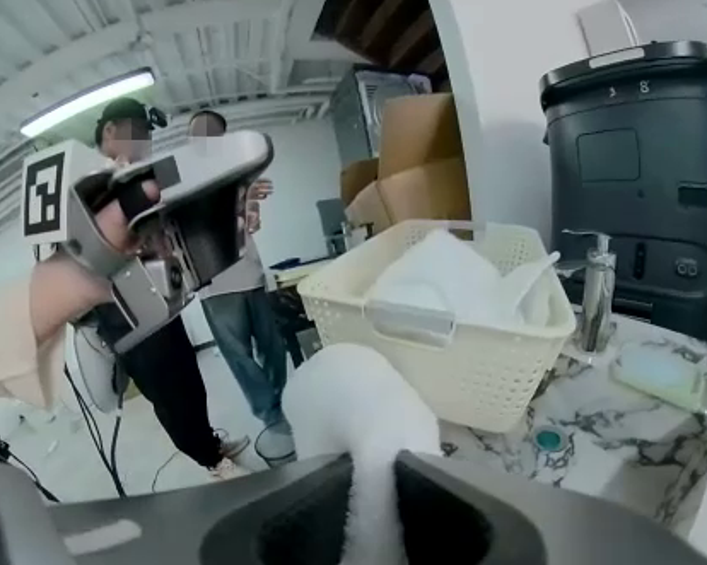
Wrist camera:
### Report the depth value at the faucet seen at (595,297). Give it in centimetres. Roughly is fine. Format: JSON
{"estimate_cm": 27}

